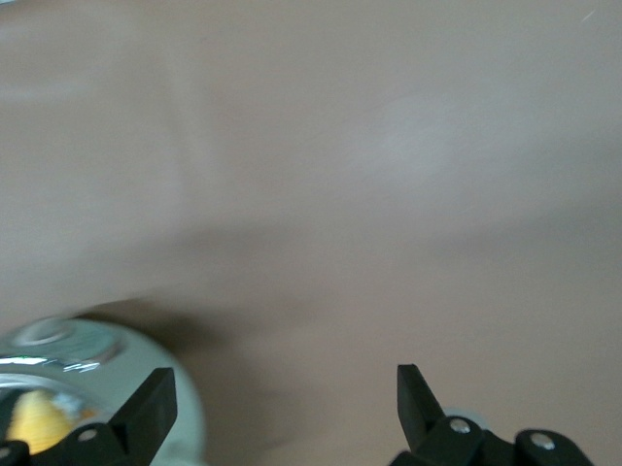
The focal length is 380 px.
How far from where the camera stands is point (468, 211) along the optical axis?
1.379 ft

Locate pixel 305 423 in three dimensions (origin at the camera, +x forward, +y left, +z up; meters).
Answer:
(0.443, 0.009, -0.224)

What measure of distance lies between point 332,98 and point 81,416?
377 millimetres

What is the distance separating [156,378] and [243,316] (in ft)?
0.97

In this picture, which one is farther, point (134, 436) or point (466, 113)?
point (466, 113)

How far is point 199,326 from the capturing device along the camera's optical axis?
0.43m

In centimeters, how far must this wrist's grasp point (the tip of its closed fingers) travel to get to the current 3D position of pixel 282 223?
26.6

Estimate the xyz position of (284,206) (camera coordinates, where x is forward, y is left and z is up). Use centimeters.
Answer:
(41.7, 3.2, 3.1)

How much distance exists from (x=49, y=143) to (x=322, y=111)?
300 millimetres

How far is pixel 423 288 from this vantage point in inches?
16.88

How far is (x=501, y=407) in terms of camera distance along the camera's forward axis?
444mm

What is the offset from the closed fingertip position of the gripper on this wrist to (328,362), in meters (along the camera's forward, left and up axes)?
(0.272, -0.029, -0.089)

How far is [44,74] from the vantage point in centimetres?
39.9

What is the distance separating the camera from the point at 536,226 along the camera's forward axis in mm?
423

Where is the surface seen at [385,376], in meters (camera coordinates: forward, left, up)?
(0.438, -0.084, -0.166)

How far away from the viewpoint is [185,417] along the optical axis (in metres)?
0.38

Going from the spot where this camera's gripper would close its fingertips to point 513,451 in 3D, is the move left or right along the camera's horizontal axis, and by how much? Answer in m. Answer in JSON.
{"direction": "right", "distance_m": 0.064}

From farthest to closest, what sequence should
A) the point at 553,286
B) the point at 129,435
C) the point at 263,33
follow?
the point at 553,286 → the point at 263,33 → the point at 129,435

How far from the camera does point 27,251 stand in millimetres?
417

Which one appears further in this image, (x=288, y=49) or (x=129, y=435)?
(x=288, y=49)

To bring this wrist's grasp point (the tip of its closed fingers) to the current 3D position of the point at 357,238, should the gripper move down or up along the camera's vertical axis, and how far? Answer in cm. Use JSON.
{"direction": "up", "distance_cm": 5.6}

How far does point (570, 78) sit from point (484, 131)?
0.11 metres

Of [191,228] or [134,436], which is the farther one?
[191,228]

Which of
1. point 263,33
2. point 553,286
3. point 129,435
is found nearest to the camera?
point 129,435

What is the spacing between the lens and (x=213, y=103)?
1.329 feet

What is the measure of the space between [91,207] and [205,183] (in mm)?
130

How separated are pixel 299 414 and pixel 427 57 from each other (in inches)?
16.85
